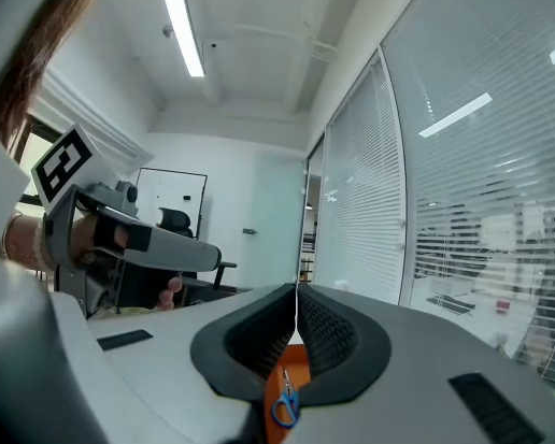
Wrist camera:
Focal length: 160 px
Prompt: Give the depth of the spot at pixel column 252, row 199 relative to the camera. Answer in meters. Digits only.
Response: 2.50

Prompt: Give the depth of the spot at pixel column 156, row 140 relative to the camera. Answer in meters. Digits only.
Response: 2.51

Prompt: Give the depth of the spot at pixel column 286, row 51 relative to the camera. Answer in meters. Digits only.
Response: 1.55

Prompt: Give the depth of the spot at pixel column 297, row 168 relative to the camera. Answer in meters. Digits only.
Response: 2.55

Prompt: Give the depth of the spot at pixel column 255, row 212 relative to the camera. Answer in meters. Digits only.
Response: 2.50

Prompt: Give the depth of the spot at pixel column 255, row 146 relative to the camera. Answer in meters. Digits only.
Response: 2.55

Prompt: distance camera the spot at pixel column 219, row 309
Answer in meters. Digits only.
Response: 0.08

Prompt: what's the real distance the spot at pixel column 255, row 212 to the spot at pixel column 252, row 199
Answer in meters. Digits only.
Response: 0.21

